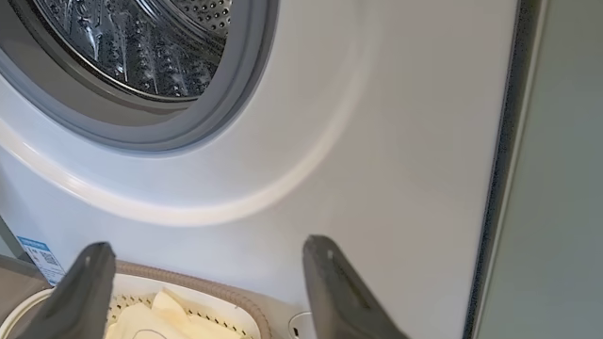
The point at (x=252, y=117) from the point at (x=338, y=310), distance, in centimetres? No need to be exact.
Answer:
The distance is about 28 centimetres.
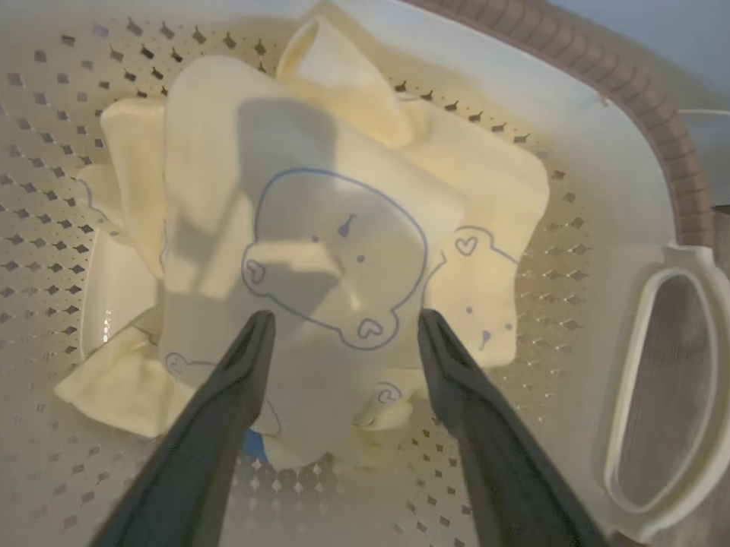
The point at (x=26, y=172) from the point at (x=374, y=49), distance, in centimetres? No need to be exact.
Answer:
The distance is about 17 centimetres.
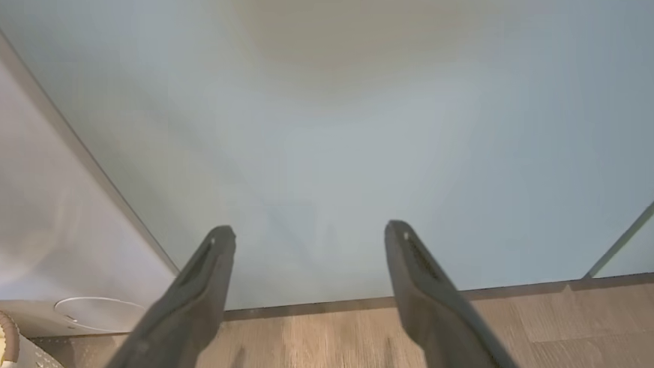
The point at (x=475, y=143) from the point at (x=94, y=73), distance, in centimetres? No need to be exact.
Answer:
The distance is about 22 centimetres.
